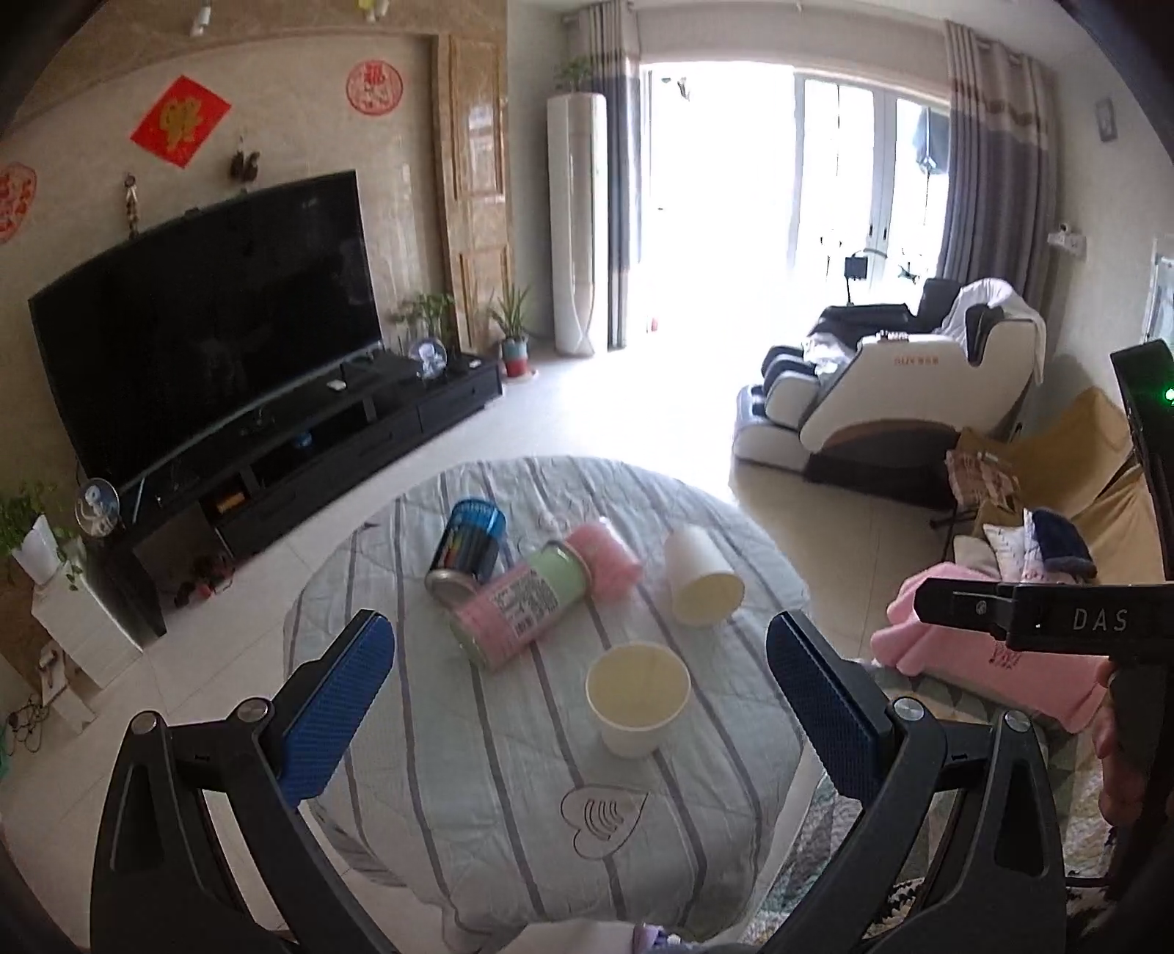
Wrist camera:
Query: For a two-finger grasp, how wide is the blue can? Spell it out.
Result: Sixty-two millimetres.
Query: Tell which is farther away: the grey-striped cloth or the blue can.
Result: The blue can.
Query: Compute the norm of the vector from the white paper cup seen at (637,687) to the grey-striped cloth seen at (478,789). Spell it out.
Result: One hundred fifty-seven millimetres.
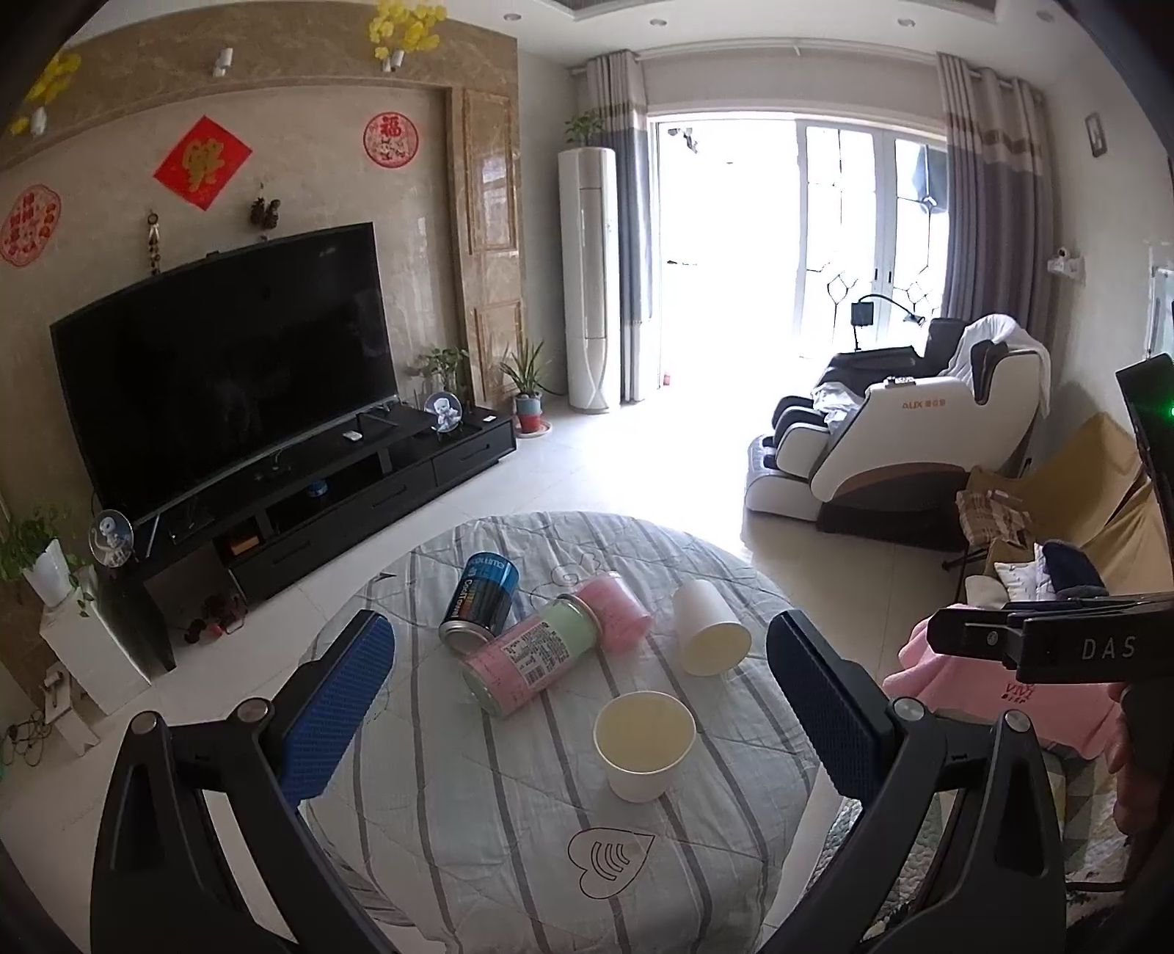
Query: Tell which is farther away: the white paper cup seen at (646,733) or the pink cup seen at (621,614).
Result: The pink cup.
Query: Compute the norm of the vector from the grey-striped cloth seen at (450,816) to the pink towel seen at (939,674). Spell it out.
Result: Eight hundred three millimetres.
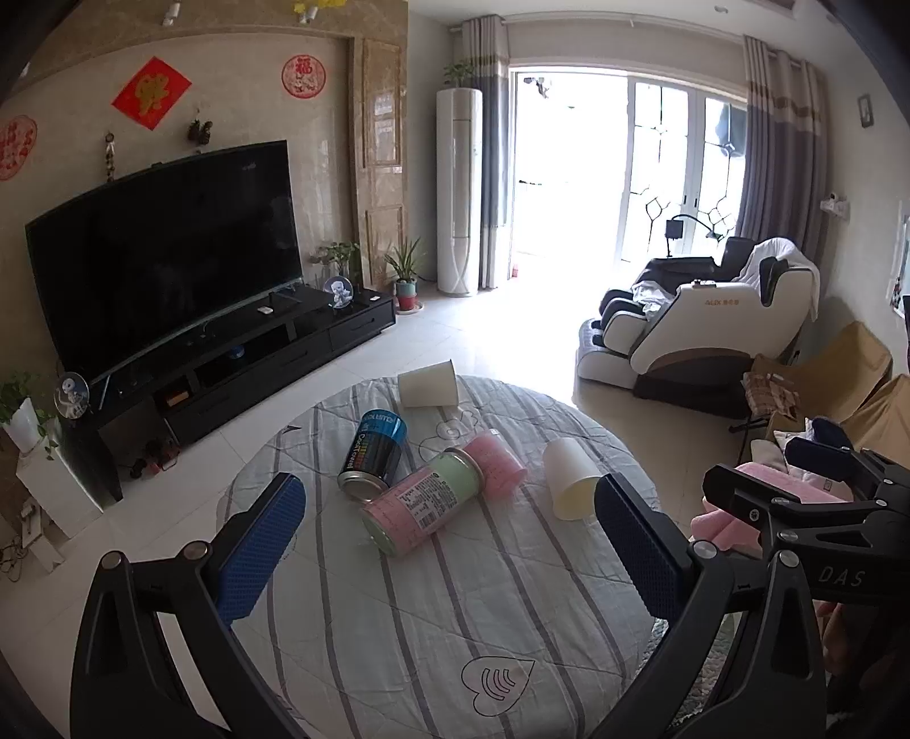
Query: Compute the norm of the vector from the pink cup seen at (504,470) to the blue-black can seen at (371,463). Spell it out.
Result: One hundred fifty-two millimetres.
